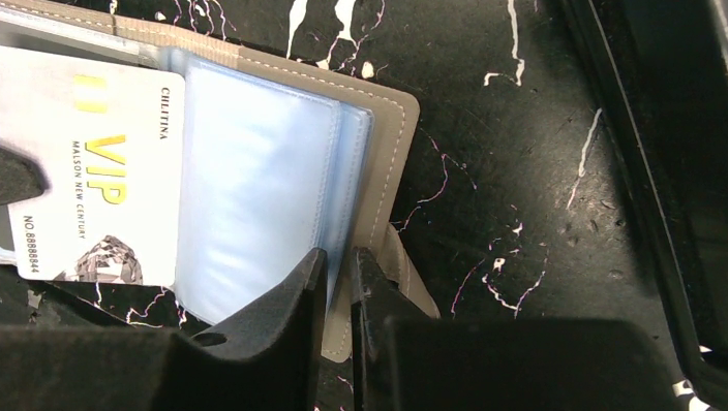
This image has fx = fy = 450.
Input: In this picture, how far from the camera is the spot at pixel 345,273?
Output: 15.1 cm.
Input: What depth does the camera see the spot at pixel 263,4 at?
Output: 13.5 cm.
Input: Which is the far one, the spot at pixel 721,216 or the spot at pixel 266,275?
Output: The spot at pixel 266,275.
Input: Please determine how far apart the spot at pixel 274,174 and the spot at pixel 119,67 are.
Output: 5.8 cm.
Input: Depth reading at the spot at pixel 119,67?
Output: 13.7 cm.
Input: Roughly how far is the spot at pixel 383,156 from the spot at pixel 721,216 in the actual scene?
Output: 8.2 cm.
